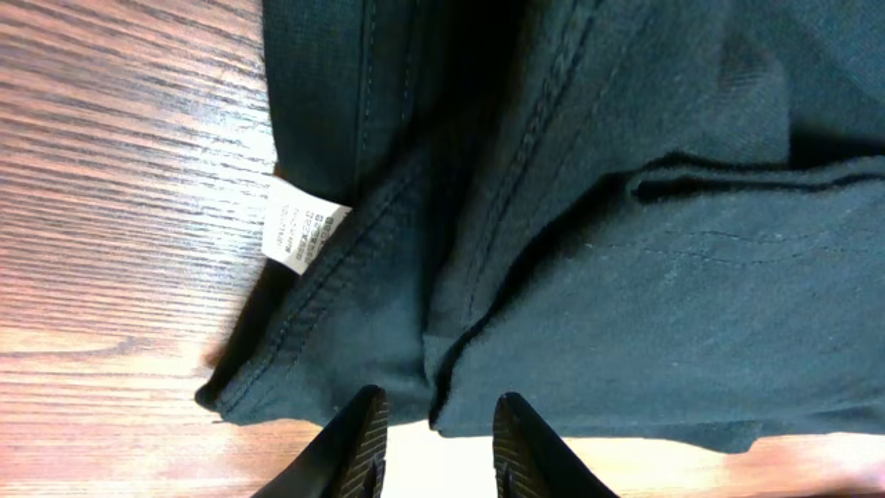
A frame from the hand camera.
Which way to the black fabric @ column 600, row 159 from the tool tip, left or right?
right
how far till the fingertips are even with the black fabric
26 millimetres
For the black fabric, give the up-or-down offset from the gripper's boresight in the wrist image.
up 47 millimetres
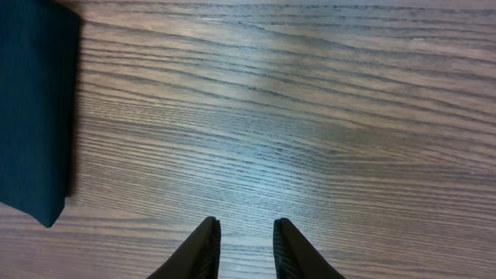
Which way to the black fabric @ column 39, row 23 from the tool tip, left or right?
left
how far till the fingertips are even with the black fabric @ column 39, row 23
93 millimetres
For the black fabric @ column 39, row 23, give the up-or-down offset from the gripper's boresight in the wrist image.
up 72 millimetres
